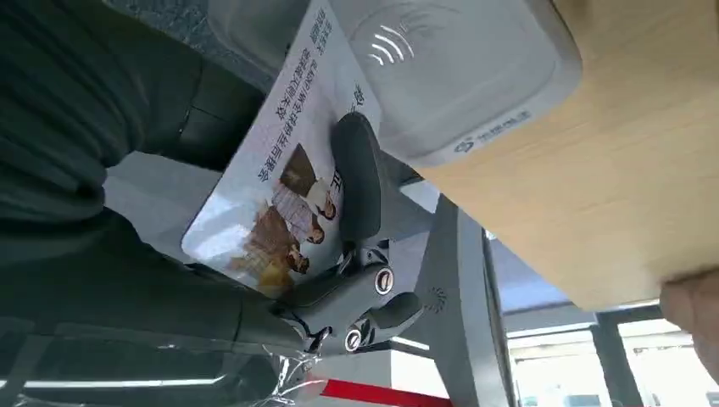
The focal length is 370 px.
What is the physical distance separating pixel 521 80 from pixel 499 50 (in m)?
0.017

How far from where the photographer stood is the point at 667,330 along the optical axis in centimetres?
273.5

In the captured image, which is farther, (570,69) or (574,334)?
(574,334)

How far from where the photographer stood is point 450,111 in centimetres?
14.5

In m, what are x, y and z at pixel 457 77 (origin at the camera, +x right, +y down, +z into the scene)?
(0.035, -0.046, 0.131)

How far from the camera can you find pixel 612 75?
166 mm

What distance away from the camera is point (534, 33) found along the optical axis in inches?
4.57

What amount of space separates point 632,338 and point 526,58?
11.770 ft

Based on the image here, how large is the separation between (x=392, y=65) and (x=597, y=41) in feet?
0.307

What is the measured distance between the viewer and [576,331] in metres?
2.999

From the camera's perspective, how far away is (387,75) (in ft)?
0.428

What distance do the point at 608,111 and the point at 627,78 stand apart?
0.020 meters

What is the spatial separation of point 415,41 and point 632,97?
0.421 ft

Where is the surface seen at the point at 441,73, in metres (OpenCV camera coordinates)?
(0.029, -0.047, 0.130)

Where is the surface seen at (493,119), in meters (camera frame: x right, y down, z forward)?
(0.054, -0.035, 0.150)

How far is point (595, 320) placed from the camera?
2.956 m

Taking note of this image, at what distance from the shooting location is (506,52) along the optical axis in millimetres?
122

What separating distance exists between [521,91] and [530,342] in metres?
3.537

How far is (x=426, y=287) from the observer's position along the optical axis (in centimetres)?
130.0
